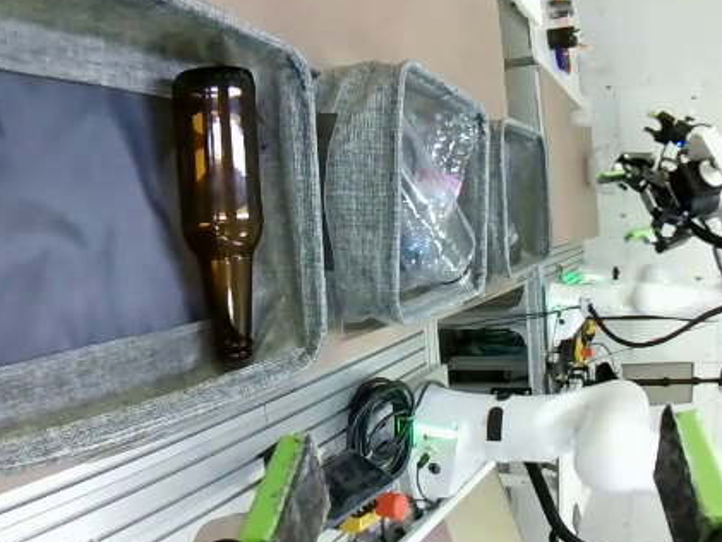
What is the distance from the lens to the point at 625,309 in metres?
2.074

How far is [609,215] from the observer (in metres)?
3.125

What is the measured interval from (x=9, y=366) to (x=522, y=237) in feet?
2.975

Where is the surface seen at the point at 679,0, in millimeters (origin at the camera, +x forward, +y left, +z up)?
(2927, -1772, 1514)

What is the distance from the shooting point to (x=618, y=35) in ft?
10.383

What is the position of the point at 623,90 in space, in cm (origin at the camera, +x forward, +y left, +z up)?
(318.4, -147.1, 102.1)

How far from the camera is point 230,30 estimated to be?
0.357 metres

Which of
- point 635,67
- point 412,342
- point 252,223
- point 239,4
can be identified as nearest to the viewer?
point 252,223

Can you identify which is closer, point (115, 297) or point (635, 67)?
point (115, 297)

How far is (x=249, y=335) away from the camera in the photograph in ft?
1.410

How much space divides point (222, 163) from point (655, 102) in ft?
10.901

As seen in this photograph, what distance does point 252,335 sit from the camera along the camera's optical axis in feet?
1.425

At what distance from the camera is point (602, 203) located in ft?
10.337

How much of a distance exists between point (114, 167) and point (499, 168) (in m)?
0.557

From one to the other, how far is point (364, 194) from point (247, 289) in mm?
126

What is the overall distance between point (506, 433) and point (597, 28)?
303.5 cm

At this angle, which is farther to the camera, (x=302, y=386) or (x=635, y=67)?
(x=635, y=67)

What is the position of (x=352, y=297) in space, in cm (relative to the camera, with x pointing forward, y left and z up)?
(51.3, 0.7, -2.2)

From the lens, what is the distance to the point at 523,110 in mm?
1857

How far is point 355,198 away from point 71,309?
0.241m

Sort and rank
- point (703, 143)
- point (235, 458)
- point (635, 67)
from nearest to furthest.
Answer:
point (235, 458), point (703, 143), point (635, 67)

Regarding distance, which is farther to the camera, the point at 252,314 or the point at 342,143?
the point at 342,143

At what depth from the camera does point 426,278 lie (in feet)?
2.333
